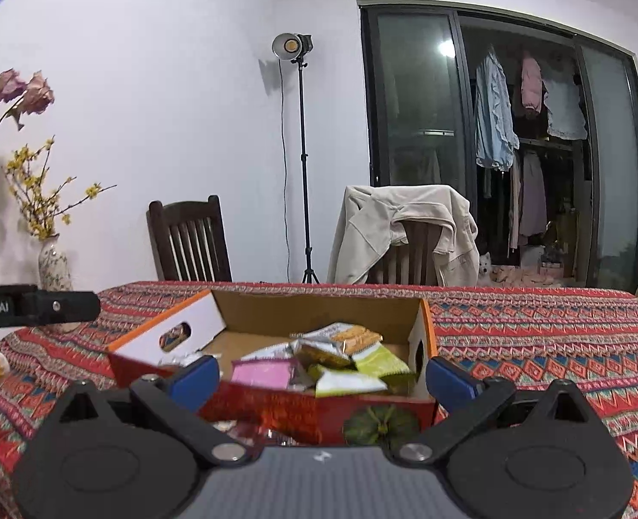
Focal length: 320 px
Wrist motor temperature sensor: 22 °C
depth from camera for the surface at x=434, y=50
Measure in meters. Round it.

1.71 metres.

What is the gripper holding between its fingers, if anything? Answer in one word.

Nothing

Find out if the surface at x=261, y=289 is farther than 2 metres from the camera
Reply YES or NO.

NO.

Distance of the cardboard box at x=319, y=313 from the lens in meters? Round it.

0.44 metres.

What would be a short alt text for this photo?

Gripper facing a box of snack packets

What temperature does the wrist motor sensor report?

22 °C

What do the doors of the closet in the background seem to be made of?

Glass with dark frames

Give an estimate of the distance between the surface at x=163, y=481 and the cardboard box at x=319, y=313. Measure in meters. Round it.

0.40 metres.

